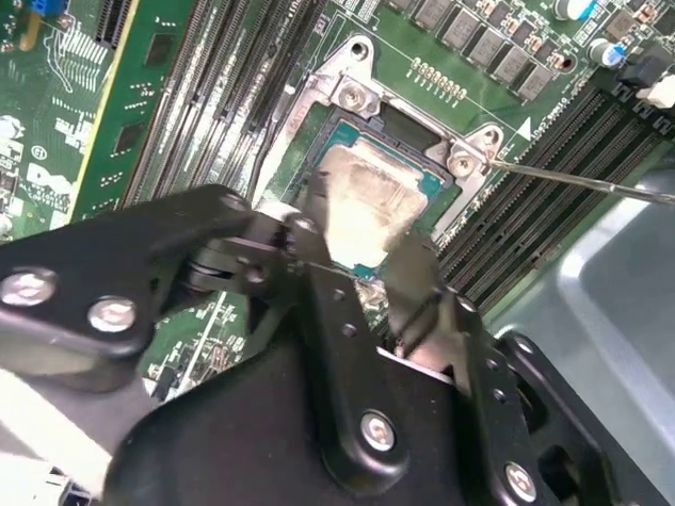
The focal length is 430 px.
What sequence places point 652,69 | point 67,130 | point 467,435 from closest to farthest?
point 467,435 → point 652,69 → point 67,130

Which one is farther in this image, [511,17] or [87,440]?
[511,17]

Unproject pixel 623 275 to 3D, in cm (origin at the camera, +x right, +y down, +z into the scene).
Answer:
(10.8, 0.8, 15.9)

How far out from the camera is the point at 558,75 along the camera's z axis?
0.140m

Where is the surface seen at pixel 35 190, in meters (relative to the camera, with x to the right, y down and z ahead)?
(-0.116, -0.024, 0.159)

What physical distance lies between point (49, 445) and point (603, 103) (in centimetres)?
17.6

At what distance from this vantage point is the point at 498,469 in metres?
0.067

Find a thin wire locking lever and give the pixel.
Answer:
(577, 179)

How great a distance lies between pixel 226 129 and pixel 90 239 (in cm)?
8.4

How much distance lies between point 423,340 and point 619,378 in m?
0.076

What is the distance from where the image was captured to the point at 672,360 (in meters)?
0.131

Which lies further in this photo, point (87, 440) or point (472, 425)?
point (472, 425)

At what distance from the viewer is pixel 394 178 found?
5.99 inches

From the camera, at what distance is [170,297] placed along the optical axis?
93 mm

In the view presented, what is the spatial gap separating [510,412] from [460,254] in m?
0.102

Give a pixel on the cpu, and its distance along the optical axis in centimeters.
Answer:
(370, 194), 15.5 centimeters

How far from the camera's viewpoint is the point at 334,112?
14.3 centimetres

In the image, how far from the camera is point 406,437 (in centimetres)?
6.5

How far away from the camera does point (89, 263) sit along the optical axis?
0.068 metres
